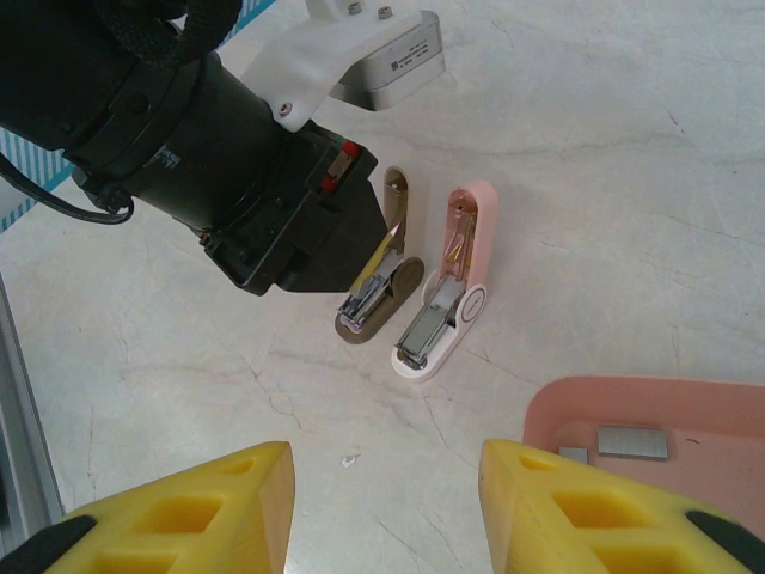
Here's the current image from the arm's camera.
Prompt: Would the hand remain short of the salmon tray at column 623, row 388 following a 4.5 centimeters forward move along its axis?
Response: Yes.

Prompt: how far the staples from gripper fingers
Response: 16 centimeters.

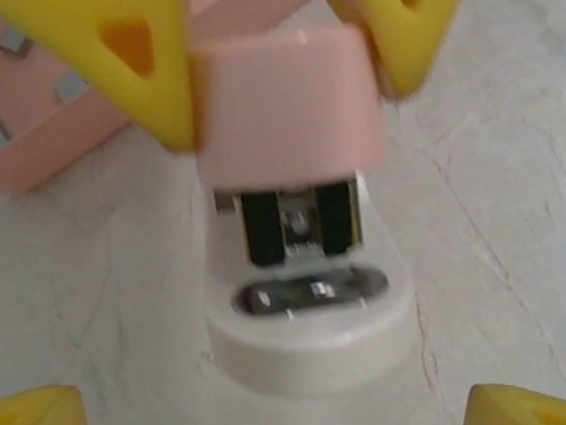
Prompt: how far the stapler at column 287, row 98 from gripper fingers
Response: 5 centimeters.

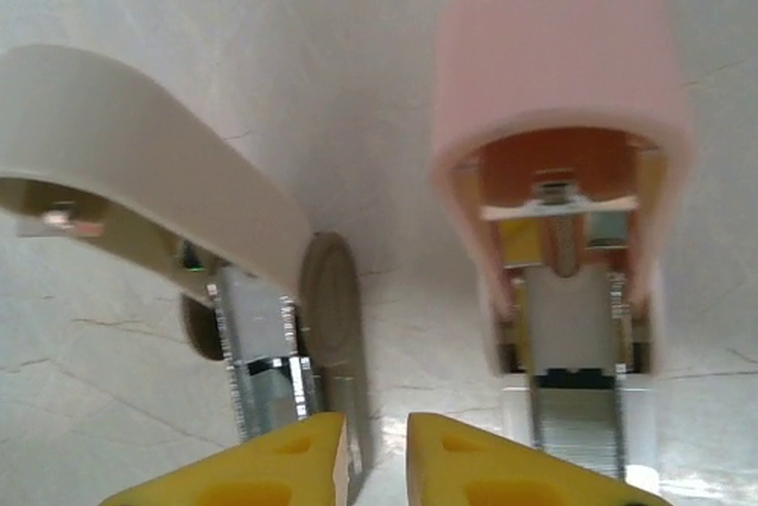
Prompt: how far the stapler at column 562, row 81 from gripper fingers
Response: 7 centimeters.

